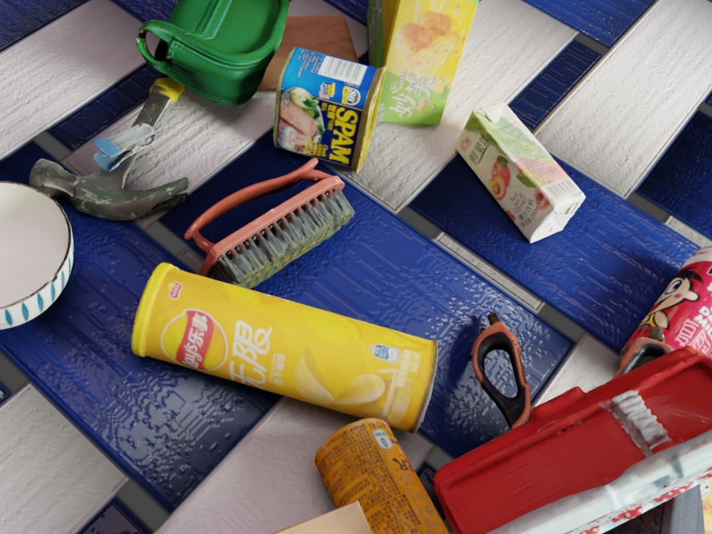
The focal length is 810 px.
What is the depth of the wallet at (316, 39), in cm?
81.3
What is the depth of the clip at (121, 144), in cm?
68.8
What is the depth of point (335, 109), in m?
0.692
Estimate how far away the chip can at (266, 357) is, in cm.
59.5
